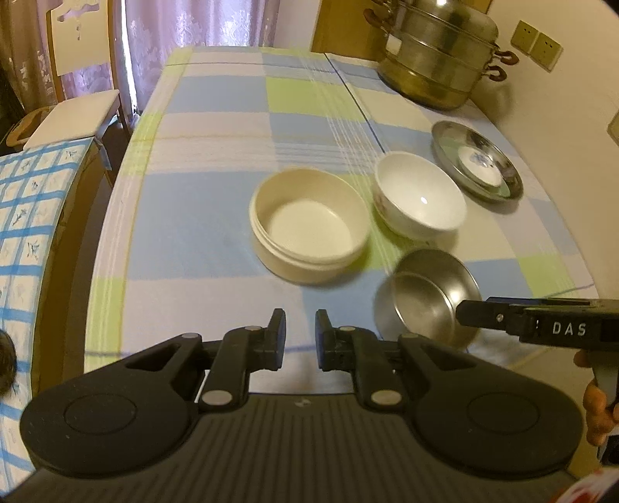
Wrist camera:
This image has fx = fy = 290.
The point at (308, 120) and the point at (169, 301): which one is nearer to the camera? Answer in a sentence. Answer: That would be the point at (169, 301).
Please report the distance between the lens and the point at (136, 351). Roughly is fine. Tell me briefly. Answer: Approximately 0.21 meters.
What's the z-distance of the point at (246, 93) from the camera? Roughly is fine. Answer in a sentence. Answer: It's roughly 0.47 meters from the lens.
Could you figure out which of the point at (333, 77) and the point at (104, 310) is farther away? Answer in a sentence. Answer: The point at (333, 77) is further.
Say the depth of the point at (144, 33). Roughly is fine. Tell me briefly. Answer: Depth: 1.07 meters.
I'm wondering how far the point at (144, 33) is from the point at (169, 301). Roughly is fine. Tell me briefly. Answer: Approximately 1.62 meters.
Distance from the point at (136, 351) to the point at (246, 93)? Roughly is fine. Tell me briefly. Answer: About 0.46 meters.
